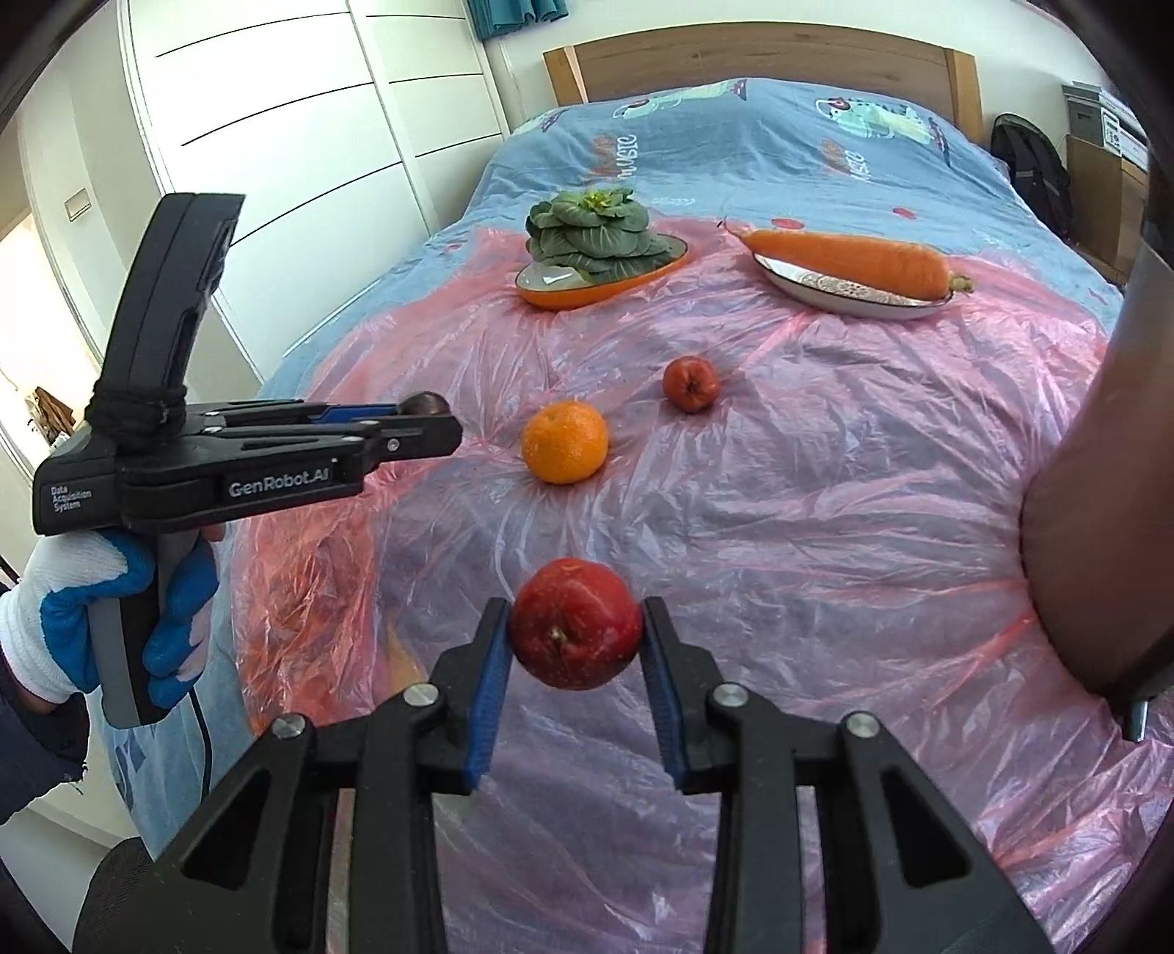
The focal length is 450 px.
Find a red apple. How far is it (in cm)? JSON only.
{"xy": [577, 624], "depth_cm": 9.9}
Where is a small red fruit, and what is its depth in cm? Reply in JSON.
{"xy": [690, 382], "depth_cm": 23.3}
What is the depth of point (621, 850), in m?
0.112
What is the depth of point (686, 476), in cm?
20.9
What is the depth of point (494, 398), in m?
0.293
